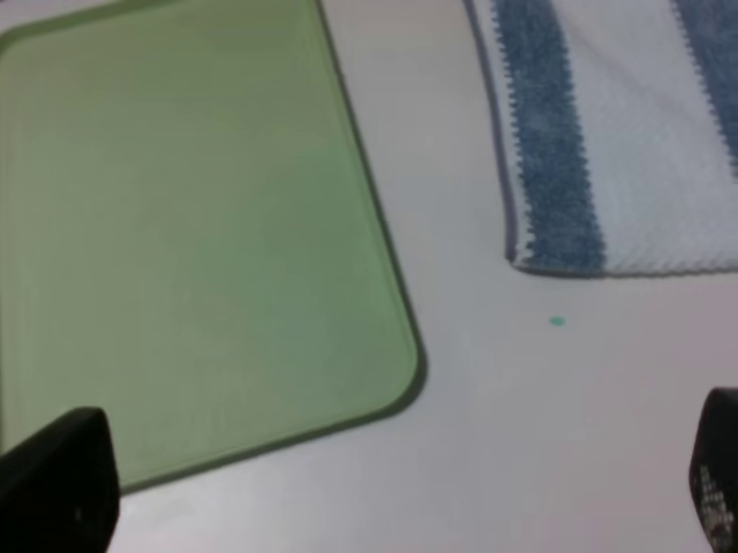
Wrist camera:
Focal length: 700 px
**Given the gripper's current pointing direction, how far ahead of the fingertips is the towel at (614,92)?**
0.395 m

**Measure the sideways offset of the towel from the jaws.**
right by 0.164 m

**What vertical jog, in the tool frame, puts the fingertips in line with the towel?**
up by 0.005 m

